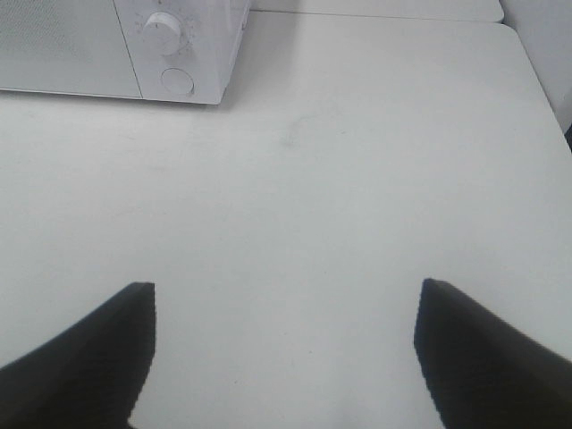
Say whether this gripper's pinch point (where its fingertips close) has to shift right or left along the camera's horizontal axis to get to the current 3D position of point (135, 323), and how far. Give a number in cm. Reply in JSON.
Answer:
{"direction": "left", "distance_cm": 3.5}

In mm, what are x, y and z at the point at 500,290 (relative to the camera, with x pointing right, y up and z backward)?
(177, -77, -370)

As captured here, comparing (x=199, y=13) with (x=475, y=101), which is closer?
(x=199, y=13)

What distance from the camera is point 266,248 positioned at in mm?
395

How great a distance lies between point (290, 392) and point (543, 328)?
0.203 m

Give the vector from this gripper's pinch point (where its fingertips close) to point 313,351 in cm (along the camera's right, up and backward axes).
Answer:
(2.0, -8.5, -21.5)

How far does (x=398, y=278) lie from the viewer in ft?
1.235

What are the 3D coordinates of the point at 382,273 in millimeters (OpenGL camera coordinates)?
(82, -65, -379)

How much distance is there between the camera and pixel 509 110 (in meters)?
0.520

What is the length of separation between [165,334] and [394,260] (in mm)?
198

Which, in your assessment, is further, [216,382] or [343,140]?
[343,140]

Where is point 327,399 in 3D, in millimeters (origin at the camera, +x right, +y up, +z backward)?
(29, -142, -313)

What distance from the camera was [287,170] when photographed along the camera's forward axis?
456 millimetres

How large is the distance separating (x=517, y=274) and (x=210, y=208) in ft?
0.907

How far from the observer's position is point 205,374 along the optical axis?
0.325m

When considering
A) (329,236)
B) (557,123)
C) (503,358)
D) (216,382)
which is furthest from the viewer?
(557,123)

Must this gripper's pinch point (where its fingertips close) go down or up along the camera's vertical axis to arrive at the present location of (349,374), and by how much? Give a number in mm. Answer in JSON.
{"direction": "down", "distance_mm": 97}

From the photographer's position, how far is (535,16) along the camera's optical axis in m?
0.580

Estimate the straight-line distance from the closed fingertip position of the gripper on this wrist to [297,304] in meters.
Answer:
0.247

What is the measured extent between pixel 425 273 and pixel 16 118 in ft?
1.519

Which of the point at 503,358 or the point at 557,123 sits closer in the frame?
the point at 503,358

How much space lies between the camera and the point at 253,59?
580mm

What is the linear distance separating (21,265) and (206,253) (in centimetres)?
15.4

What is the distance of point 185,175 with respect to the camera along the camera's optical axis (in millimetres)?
451

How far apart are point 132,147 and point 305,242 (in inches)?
8.58

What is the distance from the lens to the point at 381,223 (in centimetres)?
41.3

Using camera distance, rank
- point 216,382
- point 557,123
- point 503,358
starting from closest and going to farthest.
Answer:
point 503,358 → point 216,382 → point 557,123
